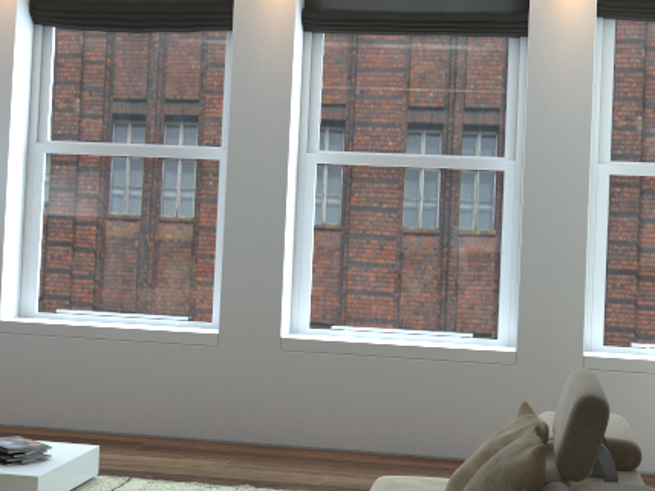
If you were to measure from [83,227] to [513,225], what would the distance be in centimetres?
282

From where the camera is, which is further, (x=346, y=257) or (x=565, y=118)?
(x=346, y=257)

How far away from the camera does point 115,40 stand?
354 inches

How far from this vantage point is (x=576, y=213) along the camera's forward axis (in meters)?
8.19

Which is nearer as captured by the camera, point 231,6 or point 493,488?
point 493,488

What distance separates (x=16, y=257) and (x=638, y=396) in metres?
4.07

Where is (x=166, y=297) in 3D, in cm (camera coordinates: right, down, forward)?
(-106, 34, 891)

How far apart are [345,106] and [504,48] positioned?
1.08m

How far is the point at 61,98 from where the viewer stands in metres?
9.05

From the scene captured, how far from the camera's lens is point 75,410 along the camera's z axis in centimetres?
867

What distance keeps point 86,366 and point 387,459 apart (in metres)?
2.01

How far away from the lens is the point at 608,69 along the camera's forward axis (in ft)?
27.9

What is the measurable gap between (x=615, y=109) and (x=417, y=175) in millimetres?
1310

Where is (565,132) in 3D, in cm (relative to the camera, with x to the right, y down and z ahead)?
(143, -69, 819)

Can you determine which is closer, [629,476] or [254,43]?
[629,476]

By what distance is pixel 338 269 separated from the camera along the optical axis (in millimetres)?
8748

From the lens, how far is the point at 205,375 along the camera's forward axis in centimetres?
854

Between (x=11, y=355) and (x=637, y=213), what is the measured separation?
4.06m

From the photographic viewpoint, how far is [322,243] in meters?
8.76

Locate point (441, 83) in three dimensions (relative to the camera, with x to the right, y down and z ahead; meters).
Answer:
(0.73, -1.04, 8.67)

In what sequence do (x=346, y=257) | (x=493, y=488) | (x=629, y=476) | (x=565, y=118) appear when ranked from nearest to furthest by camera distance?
(x=493, y=488) → (x=629, y=476) → (x=565, y=118) → (x=346, y=257)

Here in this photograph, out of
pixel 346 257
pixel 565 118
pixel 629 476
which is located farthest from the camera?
pixel 346 257

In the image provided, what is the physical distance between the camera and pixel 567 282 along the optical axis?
8.21m
